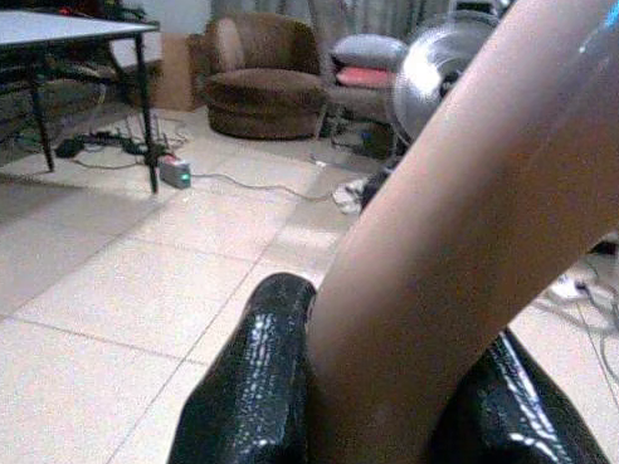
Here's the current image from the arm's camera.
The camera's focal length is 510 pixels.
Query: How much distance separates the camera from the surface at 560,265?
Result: ~62 millimetres
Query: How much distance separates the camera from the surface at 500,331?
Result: ~64 millimetres
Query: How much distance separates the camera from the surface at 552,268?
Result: ~62 millimetres
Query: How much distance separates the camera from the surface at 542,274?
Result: ~61 millimetres
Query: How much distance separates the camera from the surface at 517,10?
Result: ~66 millimetres
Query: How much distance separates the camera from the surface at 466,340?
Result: ~61 millimetres
